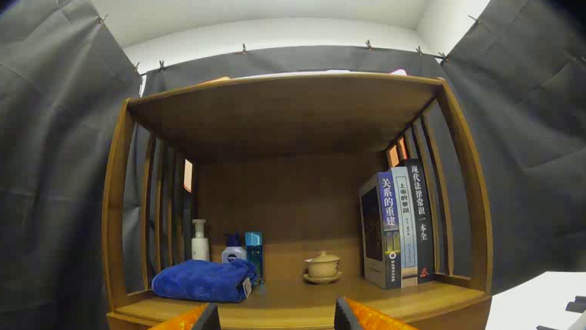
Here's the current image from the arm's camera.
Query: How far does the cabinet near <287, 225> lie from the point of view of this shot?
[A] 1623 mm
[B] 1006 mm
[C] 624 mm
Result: C
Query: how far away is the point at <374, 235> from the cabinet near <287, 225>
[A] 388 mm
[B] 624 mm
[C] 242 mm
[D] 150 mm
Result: C
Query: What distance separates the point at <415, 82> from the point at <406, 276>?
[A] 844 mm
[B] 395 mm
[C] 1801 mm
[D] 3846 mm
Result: B
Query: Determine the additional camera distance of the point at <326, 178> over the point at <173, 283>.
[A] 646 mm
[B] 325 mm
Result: B
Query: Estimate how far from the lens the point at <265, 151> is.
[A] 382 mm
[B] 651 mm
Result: B
